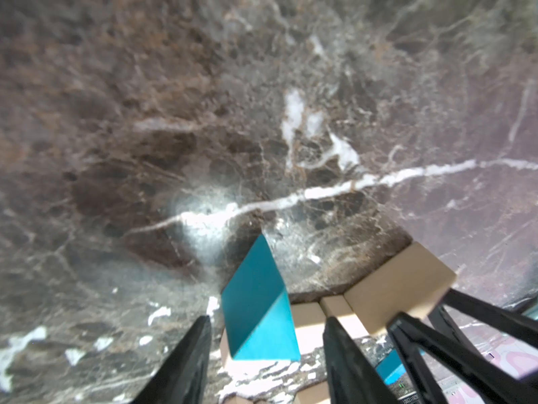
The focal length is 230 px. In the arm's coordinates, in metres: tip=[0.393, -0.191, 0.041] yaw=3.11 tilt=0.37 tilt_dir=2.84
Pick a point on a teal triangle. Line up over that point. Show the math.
Teal triangle: at (259, 308)
Where the gripper would land: (267, 330)
Error right in the image ≈ -0.003 m
Error up in the image ≈ 0.016 m
Image right, in the arm's axes = (cos(yaw), sin(yaw)) = (cos(3.11), sin(3.11)) = (-1.000, 0.032)
Image up, in the arm's axes = (-sin(yaw), cos(yaw)) = (-0.032, -1.000)
Move = error right × image right + error up × image up = -0.003 × (-1.000, 0.032) + 0.016 × (-0.032, -1.000) = (0.002, -0.016) m
Target = tip + move = (0.393, -0.191) + (0.002, -0.016) = (0.395, -0.207) m
Length of the move = √(0.002² + (-0.016)²) = 0.016 m
Lined up already (within 0.02 m)? 0.016 < 0.02, so yes
